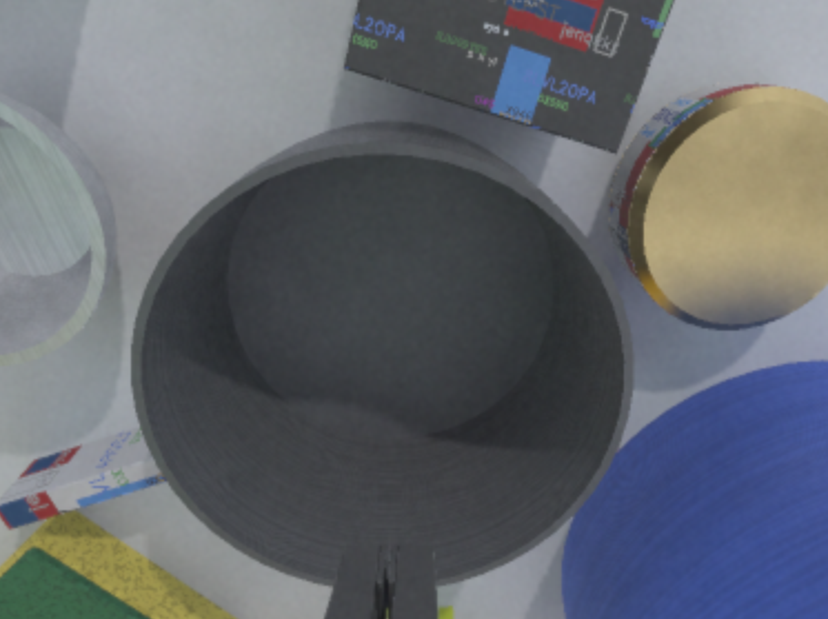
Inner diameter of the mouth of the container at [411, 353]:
13.4 cm
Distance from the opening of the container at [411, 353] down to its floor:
8.5 cm
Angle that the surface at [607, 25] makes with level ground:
0 degrees
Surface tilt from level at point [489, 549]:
89 degrees
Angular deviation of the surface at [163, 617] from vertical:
1 degree
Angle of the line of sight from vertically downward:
20 degrees
